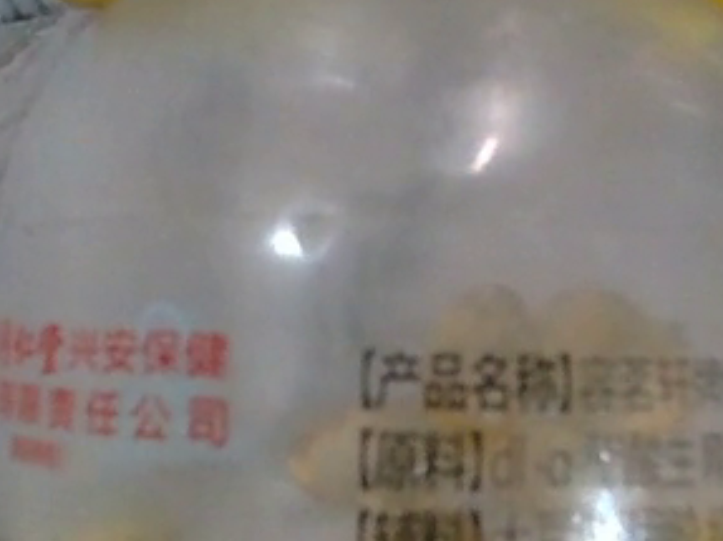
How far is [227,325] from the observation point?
0.146 feet

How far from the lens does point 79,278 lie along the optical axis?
0.049 meters

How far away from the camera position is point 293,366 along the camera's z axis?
0.044m

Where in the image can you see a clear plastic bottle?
[406, 358]

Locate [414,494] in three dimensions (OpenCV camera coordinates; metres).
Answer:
(0.002, 0.010, 0.043)

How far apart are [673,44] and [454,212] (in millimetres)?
18

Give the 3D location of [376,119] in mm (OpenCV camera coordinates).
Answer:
(1, -7, 45)

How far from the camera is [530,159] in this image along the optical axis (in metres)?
0.046

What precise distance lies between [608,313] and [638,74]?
1.3cm

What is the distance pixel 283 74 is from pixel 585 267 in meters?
0.017

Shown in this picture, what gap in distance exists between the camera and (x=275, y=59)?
47 millimetres

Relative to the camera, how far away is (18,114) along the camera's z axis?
646 mm

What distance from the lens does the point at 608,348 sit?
0.147 ft

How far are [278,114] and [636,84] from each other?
0.060ft

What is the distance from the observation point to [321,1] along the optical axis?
48mm
